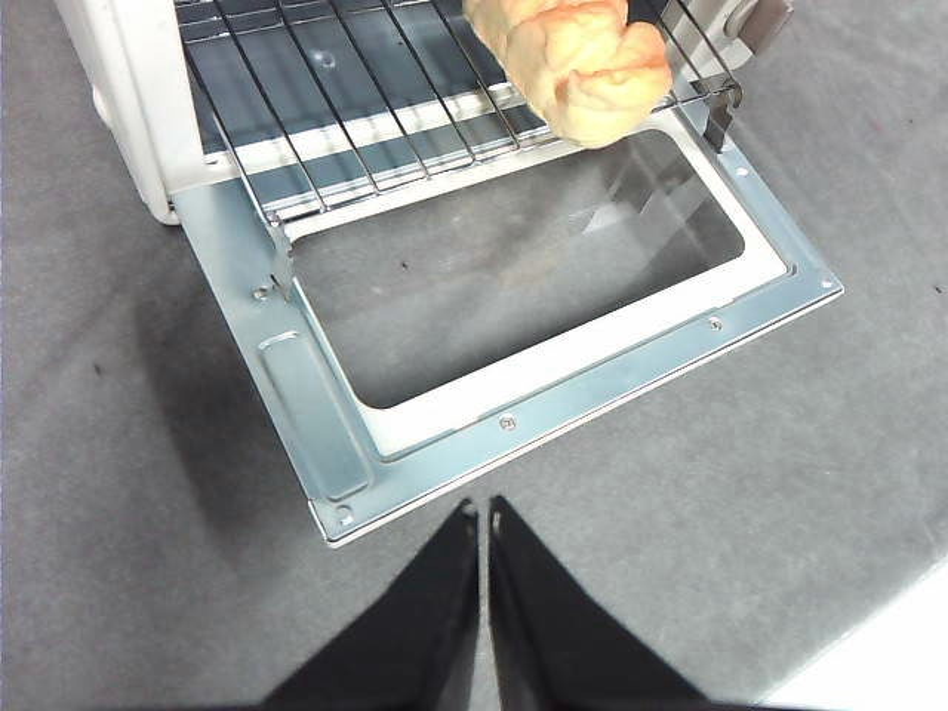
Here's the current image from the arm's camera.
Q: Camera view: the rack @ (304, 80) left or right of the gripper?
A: left
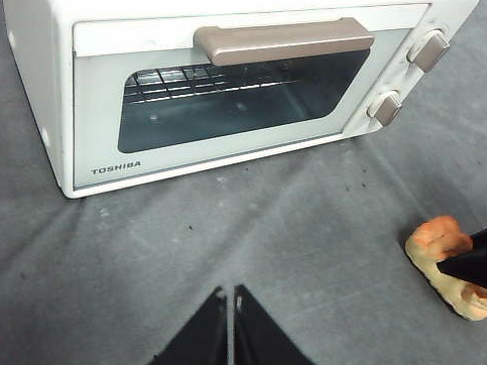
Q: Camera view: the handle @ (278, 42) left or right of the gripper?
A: right
